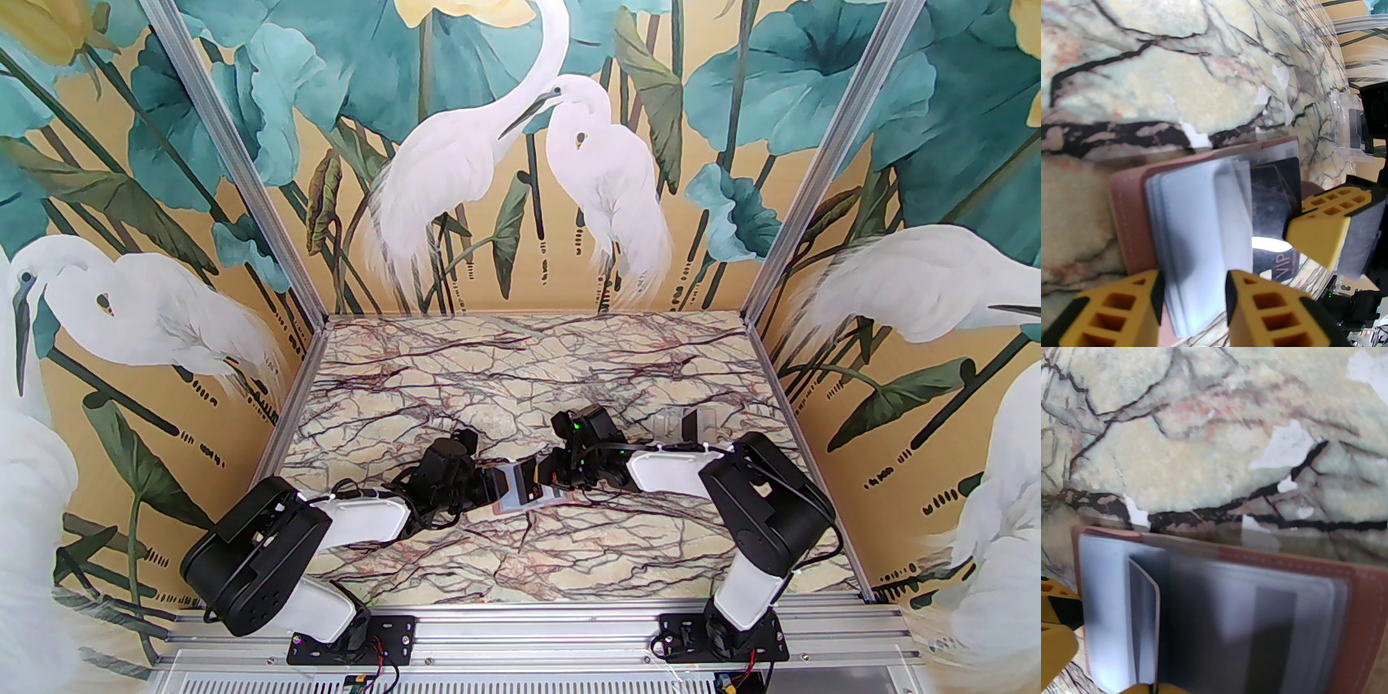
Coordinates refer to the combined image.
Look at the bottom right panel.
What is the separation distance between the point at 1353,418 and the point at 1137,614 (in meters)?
0.11

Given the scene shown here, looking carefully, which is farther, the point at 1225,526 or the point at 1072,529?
the point at 1072,529

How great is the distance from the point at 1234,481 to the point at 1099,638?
0.11 m

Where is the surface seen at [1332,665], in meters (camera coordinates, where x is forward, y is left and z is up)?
(0.073, -0.038, -0.042)

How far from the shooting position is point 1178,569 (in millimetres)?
105

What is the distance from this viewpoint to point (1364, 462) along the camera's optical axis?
7.7 centimetres

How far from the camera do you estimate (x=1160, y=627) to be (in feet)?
0.36

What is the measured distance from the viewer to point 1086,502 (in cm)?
16.3

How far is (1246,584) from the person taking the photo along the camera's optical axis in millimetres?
89

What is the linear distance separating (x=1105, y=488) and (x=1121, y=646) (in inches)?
3.34

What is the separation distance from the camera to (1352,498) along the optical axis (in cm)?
8.0

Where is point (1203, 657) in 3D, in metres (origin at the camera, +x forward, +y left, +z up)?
(0.099, 0.002, -0.051)

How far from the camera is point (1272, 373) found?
9.2 cm

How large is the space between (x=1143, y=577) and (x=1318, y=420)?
0.09 meters

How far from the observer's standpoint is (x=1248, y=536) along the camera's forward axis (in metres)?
0.10

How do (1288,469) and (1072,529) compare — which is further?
(1072,529)

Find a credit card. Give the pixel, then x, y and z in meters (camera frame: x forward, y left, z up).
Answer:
(1144,617), at (0.114, 0.029, -0.041)

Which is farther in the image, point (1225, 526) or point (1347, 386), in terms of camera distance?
point (1225, 526)
